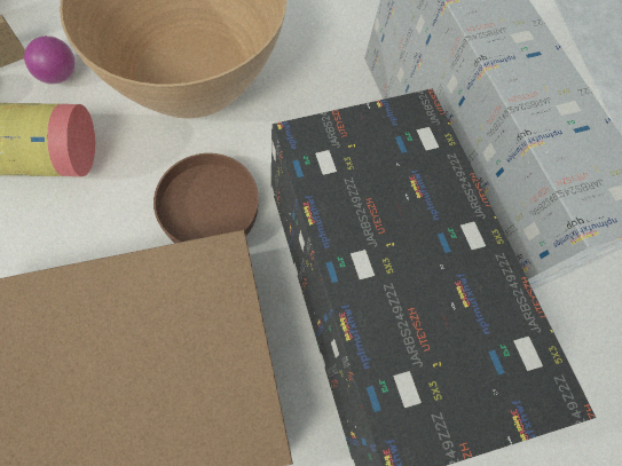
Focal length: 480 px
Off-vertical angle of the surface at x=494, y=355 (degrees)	90
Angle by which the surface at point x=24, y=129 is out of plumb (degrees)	74
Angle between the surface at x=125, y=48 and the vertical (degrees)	28
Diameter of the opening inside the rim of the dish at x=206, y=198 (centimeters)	8.2
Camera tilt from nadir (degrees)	21
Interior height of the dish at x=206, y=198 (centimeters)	1.6
